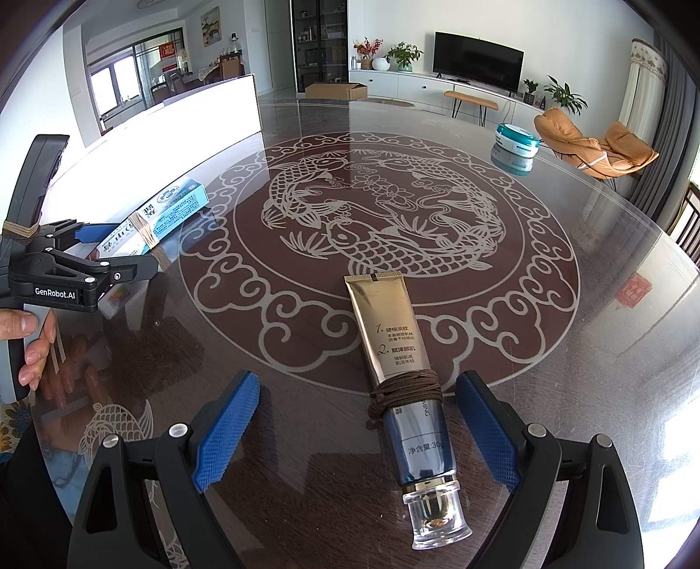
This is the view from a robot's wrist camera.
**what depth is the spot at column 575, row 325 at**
5.2 in

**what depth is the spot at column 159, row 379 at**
4.6 in

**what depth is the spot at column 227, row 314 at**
5.6 in

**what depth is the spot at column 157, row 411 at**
4.2 in

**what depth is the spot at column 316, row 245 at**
6.8 in

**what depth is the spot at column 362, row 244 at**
6.8 in

